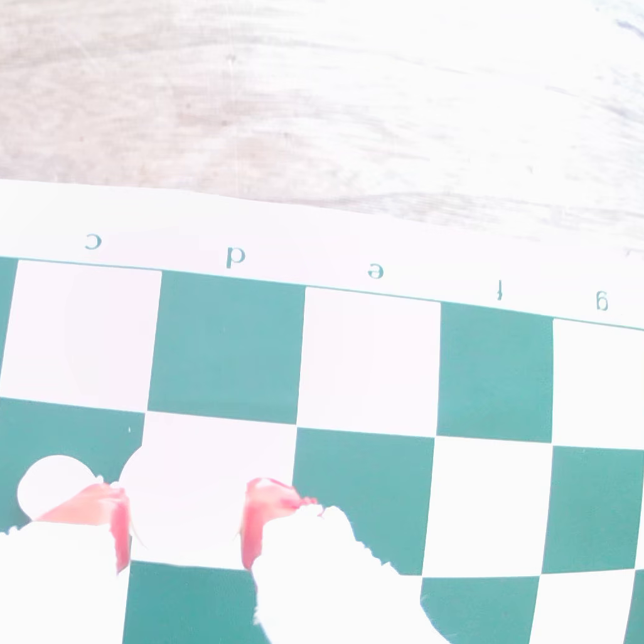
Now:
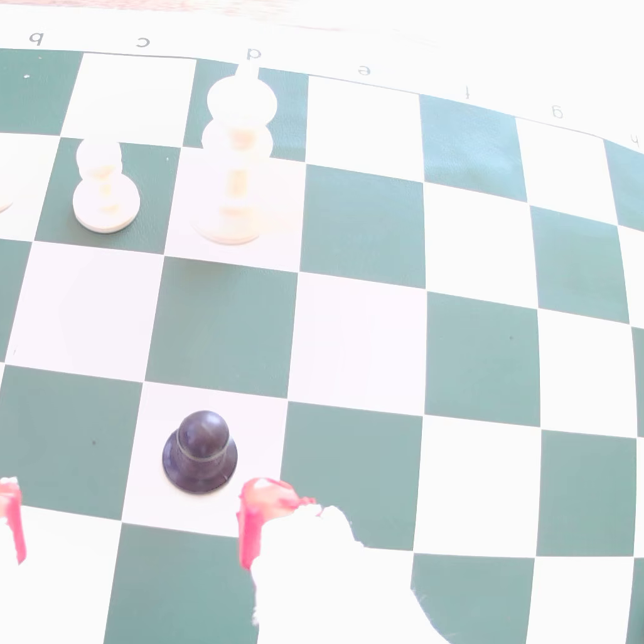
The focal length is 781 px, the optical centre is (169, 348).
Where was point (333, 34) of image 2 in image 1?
[338, 212]
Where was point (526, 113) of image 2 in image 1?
[566, 311]
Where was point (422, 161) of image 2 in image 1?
[435, 408]
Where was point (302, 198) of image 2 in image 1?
[289, 478]
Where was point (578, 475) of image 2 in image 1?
out of view
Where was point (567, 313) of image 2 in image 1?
[568, 576]
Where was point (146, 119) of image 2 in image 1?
[101, 371]
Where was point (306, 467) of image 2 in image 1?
out of view
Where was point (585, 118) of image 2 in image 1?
[631, 303]
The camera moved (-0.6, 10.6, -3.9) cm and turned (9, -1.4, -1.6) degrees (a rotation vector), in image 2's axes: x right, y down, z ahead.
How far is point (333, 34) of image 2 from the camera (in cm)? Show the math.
Same point in image 1: (338, 212)
Lens distortion: too large to triangulate
Depth by eye: about 24.4 cm
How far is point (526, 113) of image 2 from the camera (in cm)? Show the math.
Same point in image 1: (566, 311)
Lens distortion: too large to triangulate
Depth by eye: about 23.4 cm
